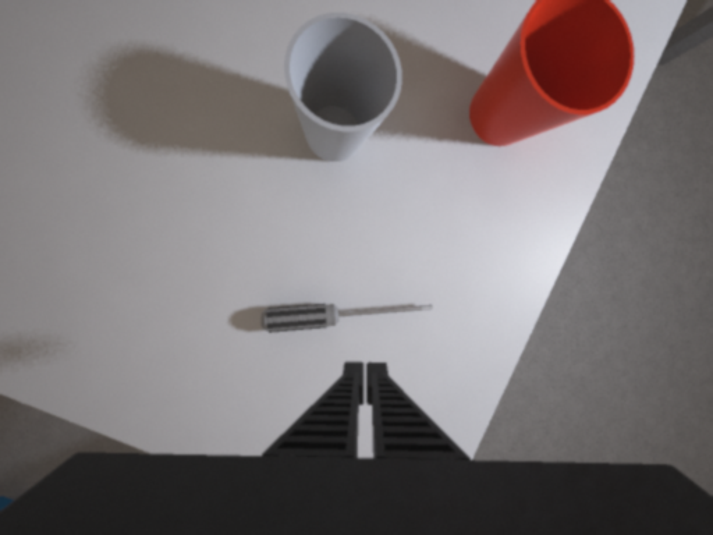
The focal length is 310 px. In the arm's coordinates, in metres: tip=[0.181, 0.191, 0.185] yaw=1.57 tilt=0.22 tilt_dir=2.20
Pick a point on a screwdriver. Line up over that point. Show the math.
Screwdriver: at (316, 315)
Where the gripper would land: (340, 322)
Error right in the image ~ -0.020 m
Error up in the image ~ 0.010 m
Image right, in the arm's axes = (cos(yaw), sin(yaw)) = (cos(1.57), sin(1.57)) = (0.001, 1.000)
Image up, in the arm's axes = (-sin(yaw), cos(yaw)) = (-1.000, 0.001)
Move = error right * image right + error up * image up = -0.020 * (0.001, 1.000) + 0.010 * (-1.000, 0.001) = (-0.010, -0.020) m
Goal = tip + move = (0.181, 0.191) + (-0.010, -0.020) = (0.171, 0.171) m
Length of the move = sqrt((-0.010)**2 + (-0.020)**2) = 0.022 m
Already lined up (within 0.02 m)? 0.022 >= 0.02, so no
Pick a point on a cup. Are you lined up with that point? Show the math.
Cup: at (341, 81)
Where the gripper would land: (340, 322)
Error right in the image ~ -0.003 m
Error up in the image ~ 0.183 m
Image right, in the arm's axes = (cos(yaw), sin(yaw)) = (cos(1.57), sin(1.57)) = (0.001, 1.000)
Image up, in the arm's axes = (-sin(yaw), cos(yaw)) = (-1.000, 0.001)
Move = error right * image right + error up * image up = -0.003 * (0.001, 1.000) + 0.183 * (-1.000, 0.001) = (-0.183, -0.003) m
Goal = tip + move = (0.181, 0.191) + (-0.183, -0.003) = (-0.002, 0.188) m
Length of the move = sqrt((-0.183)**2 + (-0.003)**2) = 0.183 m
Lined up (within 0.02 m)? 0.183 >= 0.02, so no
